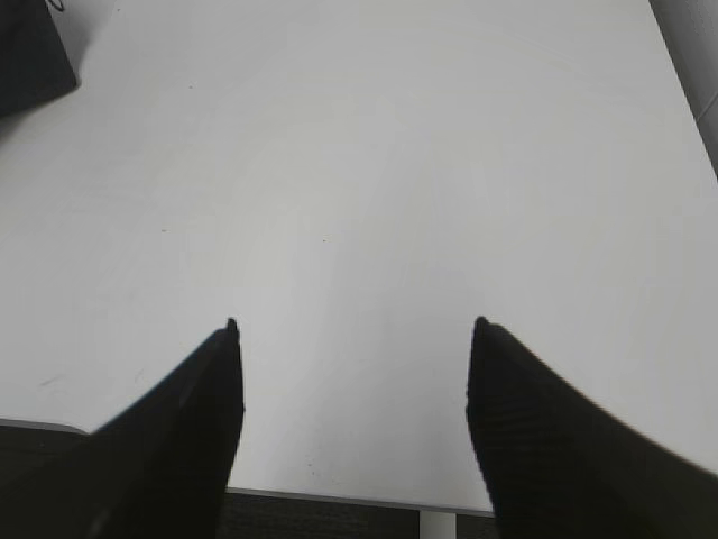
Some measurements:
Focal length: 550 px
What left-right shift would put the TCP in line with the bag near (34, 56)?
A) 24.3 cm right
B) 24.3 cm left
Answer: B)
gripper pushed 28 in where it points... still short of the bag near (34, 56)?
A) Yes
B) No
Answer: B)
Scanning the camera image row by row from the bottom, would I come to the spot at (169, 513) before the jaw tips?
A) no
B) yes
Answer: B)
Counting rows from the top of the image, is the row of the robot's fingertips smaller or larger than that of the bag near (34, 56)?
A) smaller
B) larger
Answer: B)
